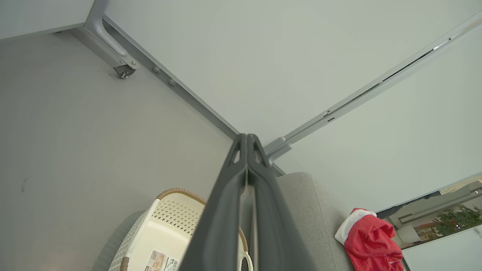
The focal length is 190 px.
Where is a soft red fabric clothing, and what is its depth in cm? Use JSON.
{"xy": [374, 251], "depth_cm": 45.8}
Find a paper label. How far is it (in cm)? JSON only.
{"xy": [158, 260], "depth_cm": 46.1}
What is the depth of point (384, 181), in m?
1.130
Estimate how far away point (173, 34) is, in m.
0.712
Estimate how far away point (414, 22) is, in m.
0.630
